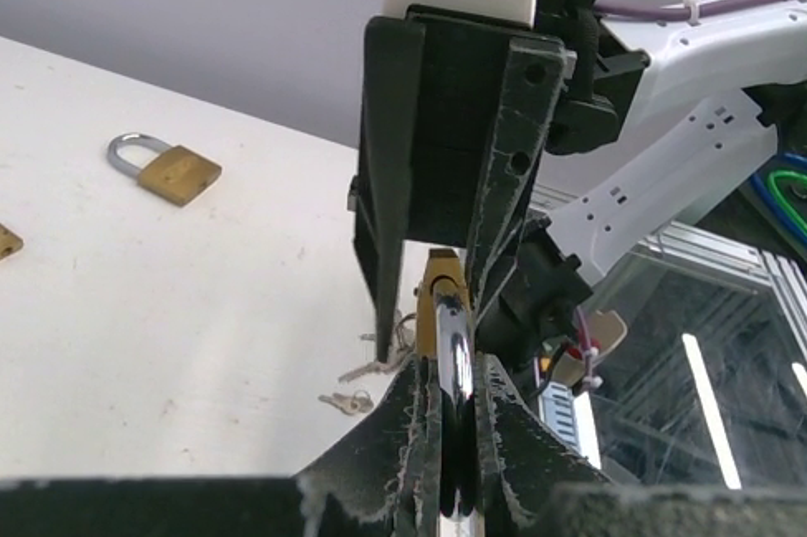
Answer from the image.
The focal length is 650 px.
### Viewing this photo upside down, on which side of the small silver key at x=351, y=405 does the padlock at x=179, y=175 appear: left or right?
right

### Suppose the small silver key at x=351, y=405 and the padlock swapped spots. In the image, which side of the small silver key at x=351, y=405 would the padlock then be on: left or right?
right

